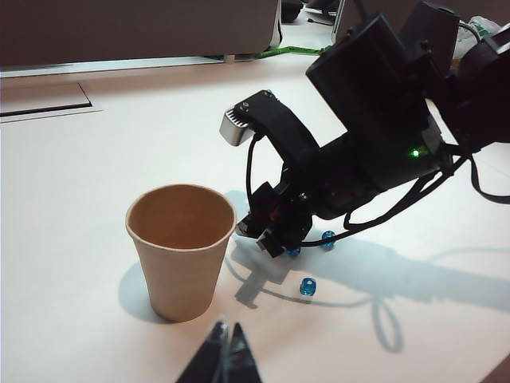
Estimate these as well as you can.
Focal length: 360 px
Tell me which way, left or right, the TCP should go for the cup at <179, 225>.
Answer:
My answer: left.
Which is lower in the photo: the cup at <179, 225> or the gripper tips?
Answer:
In the photo, the gripper tips appear lower than the cup at <179, 225>.
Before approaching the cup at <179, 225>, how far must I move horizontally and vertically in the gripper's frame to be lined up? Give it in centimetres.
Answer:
You'd move 6.1 cm to the left and 9.2 cm down.
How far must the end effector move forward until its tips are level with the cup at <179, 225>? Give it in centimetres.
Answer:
18.6 cm in the pointing direction.
